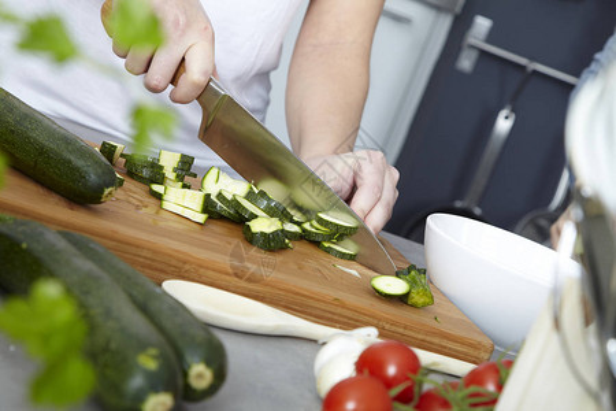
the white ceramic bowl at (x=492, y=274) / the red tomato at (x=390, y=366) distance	26.0 centimetres.
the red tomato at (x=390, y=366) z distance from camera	74.5 centimetres.
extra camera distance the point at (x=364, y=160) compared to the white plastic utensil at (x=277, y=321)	43.3 centimetres.
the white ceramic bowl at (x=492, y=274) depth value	97.6 centimetres.
